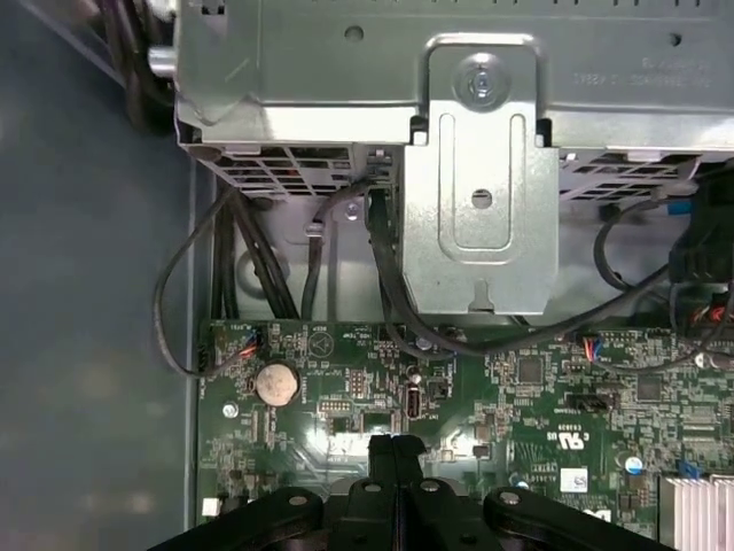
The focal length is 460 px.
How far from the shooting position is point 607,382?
0.718 feet

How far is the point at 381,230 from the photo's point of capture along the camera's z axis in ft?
0.51

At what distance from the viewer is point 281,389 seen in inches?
8.54

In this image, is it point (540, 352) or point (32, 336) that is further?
point (540, 352)

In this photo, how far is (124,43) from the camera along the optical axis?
0.13 meters

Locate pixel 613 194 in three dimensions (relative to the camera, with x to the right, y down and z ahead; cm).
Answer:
(11.8, -4.1, 21.4)

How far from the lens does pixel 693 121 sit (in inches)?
5.62

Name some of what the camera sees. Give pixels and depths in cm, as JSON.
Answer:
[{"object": "round coin battery", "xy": [276, 382], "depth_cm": 21.7}, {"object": "metal drive cage", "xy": [482, 207], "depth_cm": 14.3}]

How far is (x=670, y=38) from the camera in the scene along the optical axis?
5.58 inches

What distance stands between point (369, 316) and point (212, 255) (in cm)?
8.9

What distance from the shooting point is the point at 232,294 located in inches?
9.40

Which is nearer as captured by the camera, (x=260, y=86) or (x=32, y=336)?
(x=32, y=336)

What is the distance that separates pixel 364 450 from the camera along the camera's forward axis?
0.22 meters

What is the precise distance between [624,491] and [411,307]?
16.1cm

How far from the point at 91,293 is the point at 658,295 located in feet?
0.79

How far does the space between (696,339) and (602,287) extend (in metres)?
0.05

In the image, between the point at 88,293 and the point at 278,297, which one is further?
the point at 278,297

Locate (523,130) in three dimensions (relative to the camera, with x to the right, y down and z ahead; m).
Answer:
(0.050, -0.047, 0.141)
